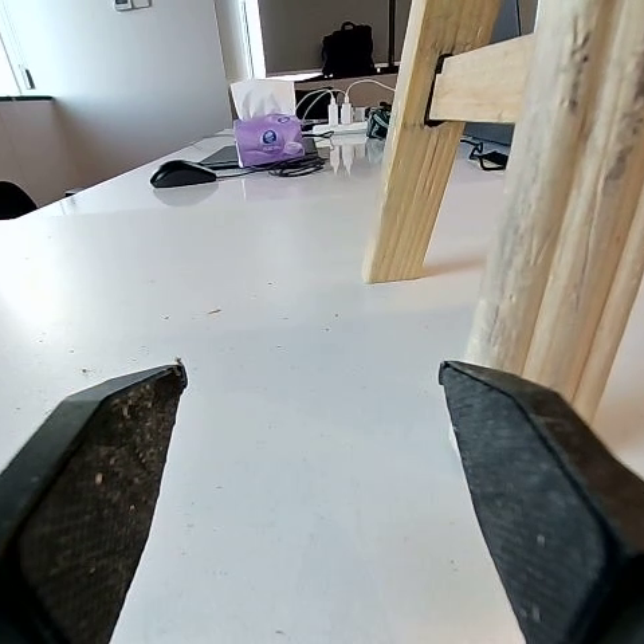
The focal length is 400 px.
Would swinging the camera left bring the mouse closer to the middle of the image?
yes
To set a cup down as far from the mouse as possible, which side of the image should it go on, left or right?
right
